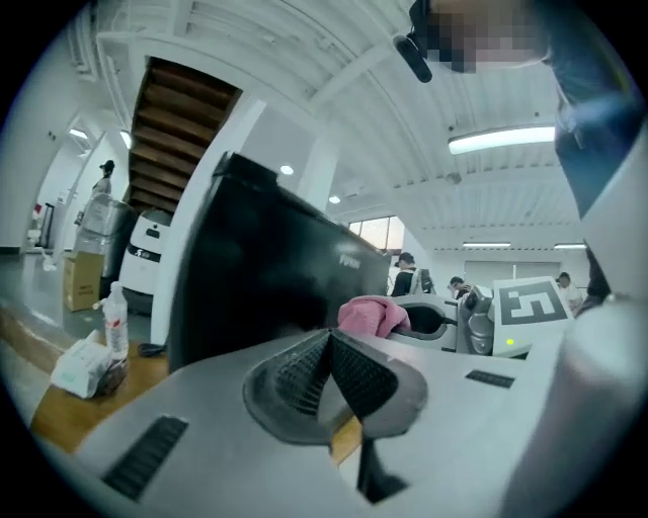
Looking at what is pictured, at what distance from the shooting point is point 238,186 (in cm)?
13.1

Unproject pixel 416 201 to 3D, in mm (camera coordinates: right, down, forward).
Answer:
(1735, -1047, 2691)

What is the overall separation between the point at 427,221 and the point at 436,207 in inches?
25.22

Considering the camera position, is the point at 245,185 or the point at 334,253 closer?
the point at 245,185

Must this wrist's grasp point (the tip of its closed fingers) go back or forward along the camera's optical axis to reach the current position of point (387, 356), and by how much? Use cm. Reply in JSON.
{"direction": "back", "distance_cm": 4.4}

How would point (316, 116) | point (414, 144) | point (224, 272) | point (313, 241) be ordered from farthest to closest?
point (414, 144), point (316, 116), point (313, 241), point (224, 272)

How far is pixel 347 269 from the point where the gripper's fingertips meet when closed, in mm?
146

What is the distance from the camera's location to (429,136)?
1.333 m

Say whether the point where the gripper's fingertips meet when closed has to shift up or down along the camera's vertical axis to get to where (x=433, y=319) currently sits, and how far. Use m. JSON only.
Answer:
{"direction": "down", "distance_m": 0.022}

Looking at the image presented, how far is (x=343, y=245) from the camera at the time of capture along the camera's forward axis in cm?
24.2

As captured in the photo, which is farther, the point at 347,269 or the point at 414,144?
the point at 414,144

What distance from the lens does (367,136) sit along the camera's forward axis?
162.2cm

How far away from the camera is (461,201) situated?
2.224m

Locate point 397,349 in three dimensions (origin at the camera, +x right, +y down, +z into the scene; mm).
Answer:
(38, 52, 72)

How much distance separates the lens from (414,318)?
167 millimetres

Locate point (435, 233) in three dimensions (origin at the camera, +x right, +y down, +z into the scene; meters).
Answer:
(2.812, -0.568, 3.521)

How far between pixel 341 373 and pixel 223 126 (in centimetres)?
168.4

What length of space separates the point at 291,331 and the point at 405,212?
128.42 inches

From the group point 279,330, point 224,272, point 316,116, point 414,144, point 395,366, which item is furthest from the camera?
point 414,144

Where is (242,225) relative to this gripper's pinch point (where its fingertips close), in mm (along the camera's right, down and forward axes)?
(-92, -83, 28)

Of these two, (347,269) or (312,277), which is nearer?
(312,277)

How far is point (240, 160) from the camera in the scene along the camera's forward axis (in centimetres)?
12.9

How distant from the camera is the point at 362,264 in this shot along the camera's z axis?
0.932 feet

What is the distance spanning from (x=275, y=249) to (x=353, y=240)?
0.142 m

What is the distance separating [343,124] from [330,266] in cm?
206.7

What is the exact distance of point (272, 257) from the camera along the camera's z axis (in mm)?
161

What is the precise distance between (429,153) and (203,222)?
7.975 feet
